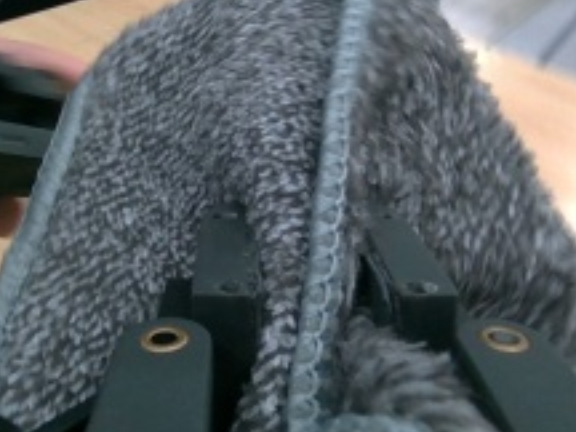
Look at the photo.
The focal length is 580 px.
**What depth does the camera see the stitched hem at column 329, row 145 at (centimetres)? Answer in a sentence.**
From where the picture was taken, the stitched hem at column 329, row 145 is about 9.0 centimetres away.

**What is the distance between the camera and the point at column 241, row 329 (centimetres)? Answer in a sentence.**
From where the picture was taken, the point at column 241, row 329 is about 7.5 centimetres away.

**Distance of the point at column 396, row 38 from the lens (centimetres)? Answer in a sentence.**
Measured from the camera, the point at column 396, row 38 is 10.7 centimetres away.

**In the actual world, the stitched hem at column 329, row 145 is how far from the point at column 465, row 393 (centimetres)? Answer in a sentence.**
A string stretched from the stitched hem at column 329, row 145 to the point at column 465, row 393 would measure 4.1 centimetres.

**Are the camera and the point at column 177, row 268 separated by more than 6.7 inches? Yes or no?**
no

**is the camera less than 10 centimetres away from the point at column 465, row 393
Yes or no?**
yes

